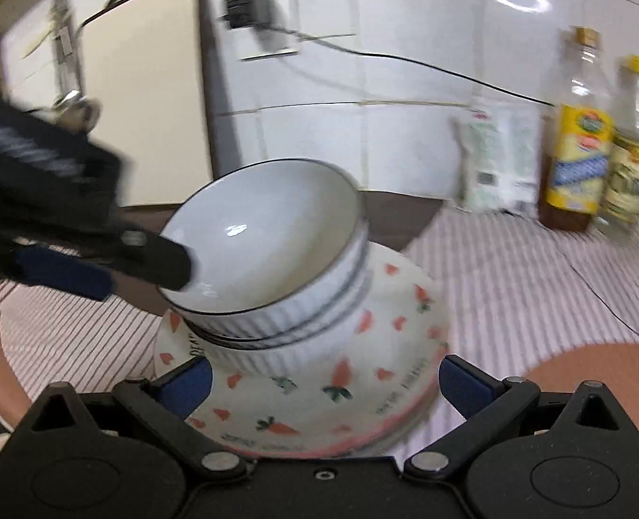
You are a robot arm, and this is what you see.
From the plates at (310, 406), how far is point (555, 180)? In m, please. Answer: approx. 0.367 metres
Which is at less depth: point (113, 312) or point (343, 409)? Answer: point (343, 409)
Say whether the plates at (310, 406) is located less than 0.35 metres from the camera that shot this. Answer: yes
